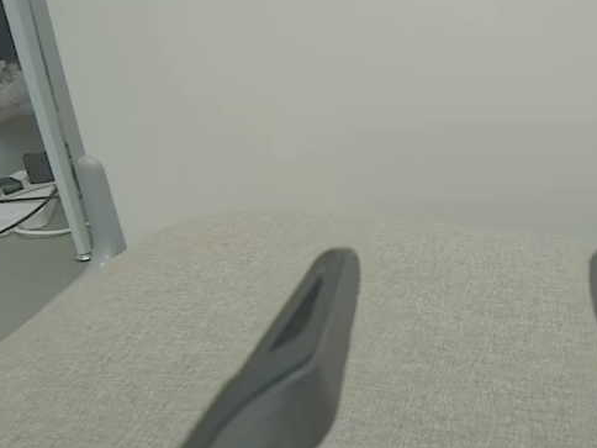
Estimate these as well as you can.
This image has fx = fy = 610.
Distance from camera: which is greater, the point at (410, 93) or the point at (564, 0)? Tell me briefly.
The farther one is the point at (410, 93).

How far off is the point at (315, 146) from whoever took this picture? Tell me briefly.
Around 84 cm.

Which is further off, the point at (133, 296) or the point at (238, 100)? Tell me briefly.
The point at (238, 100).

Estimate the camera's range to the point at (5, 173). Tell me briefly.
About 173 cm.

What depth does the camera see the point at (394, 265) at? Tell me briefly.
Maybe 43 cm.

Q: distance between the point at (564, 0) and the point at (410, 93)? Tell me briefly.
Best guess: 22 cm.

